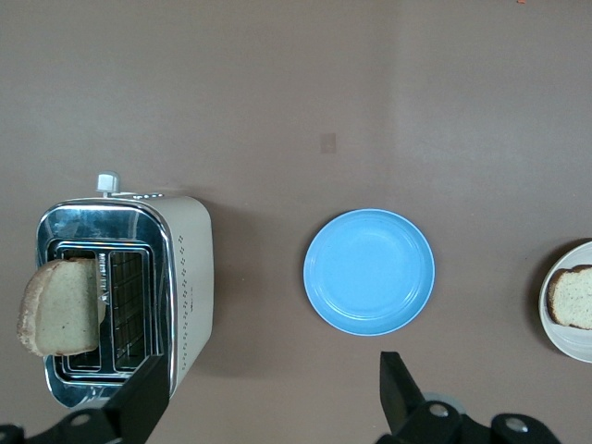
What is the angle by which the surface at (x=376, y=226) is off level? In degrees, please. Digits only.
12
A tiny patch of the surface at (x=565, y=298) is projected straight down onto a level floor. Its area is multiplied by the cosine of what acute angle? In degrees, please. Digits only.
1
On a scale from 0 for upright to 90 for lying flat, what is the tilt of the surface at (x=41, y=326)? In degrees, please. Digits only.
12
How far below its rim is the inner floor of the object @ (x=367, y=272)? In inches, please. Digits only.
0.5
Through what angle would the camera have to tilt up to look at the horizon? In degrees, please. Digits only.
83
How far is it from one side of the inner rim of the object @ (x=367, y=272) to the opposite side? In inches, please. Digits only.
7.3
